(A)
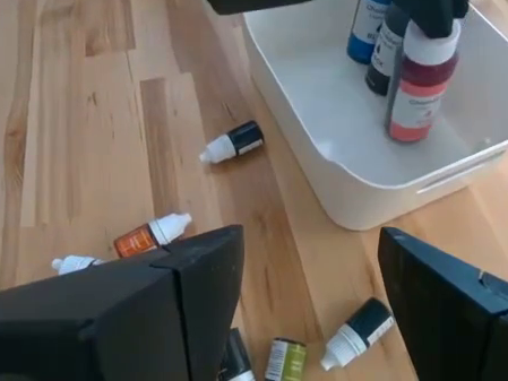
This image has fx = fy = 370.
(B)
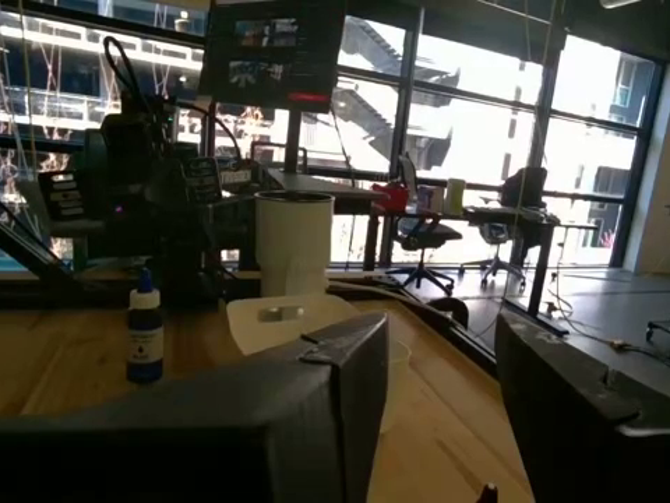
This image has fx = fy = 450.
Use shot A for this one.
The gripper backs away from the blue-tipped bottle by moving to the left.
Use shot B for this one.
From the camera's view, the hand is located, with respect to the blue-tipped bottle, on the right.
